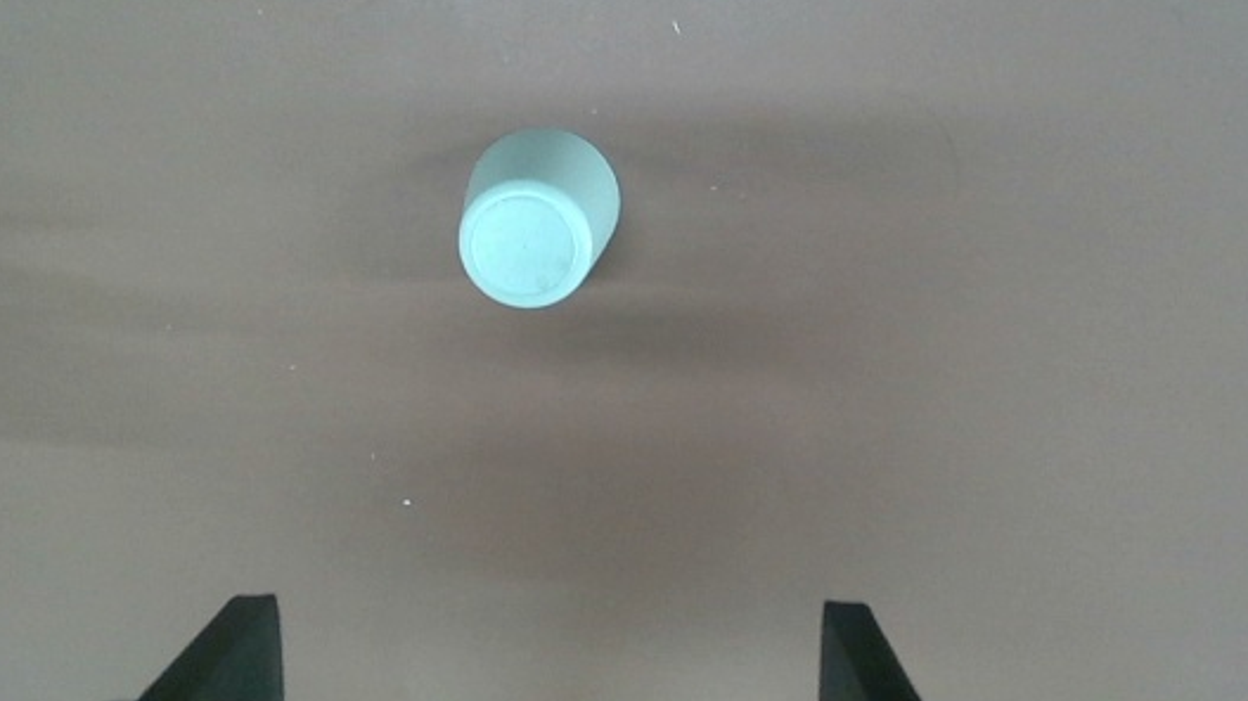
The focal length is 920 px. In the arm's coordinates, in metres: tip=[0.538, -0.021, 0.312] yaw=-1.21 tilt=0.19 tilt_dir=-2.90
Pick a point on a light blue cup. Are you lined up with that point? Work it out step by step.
Light blue cup: at (545, 193)
Where the gripper would land: (605, 245)
Error right in the image ≈ -0.023 m
Error up in the image ≈ 0.032 m
Image right, in the arm's axes = (cos(yaw), sin(yaw)) = (cos(-1.21), sin(-1.21)) = (0.353, -0.936)
Image up, in the arm's axes = (-sin(yaw), cos(yaw)) = (0.936, 0.353)
Move = error right × image right + error up × image up = -0.023 × (0.353, -0.936) + 0.032 × (0.936, 0.353) = (0.022, 0.033) m
Goal = tip + move = (0.538, -0.021) + (0.022, 0.033) = (0.560, 0.012) m
Length of the move = √(0.022² + 0.033²) = 0.040 m
Lined up (within 0.02 m)? 0.040 ≥ 0.02, so no
